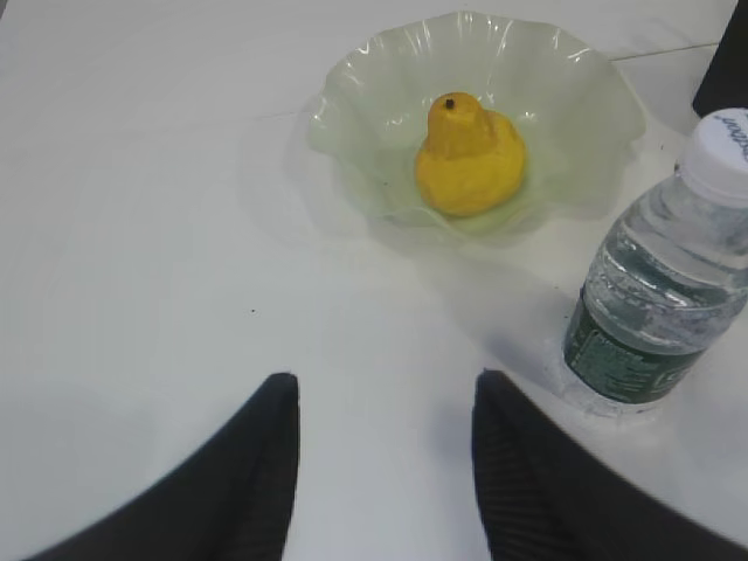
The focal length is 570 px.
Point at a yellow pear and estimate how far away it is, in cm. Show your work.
Position in the image: (471, 157)
Endpoints: (456, 215), (485, 109)
Size in the image = sqrt((485 - 456)^2 + (215 - 109)^2) = 110 px
Physical size ≈ 6.9 cm
Depth = focal length * physical size / size in the image = 570 * 6.9 / 110 = 35.8 cm
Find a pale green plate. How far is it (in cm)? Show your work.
Position in the image: (577, 116)
Endpoints: (321, 100), (625, 148)
Size in the image = sqrt((625 - 321)^2 + (148 - 100)^2) = 308 px
Physical size ≈ 20.9 cm
Depth = focal length * physical size / size in the image = 570 * 20.9 / 308 = 38.7 cm
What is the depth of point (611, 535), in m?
0.07
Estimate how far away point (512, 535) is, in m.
0.09
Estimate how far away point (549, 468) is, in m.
0.08
